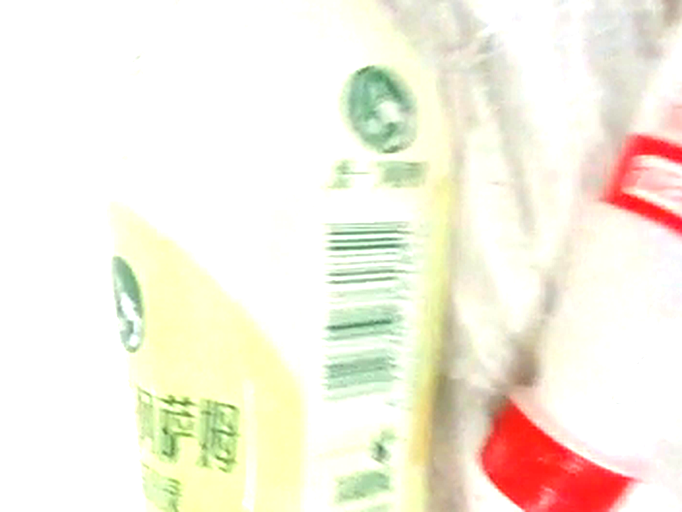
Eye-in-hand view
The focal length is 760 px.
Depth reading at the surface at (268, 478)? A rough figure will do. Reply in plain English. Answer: Maybe 12 cm.
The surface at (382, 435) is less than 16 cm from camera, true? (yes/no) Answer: yes
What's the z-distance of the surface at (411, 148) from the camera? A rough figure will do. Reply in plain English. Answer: It's 12 cm away.
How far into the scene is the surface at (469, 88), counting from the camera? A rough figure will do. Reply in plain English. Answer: Its depth is about 17 cm.
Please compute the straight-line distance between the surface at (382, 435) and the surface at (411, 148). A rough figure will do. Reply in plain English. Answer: I'd say 5 cm.
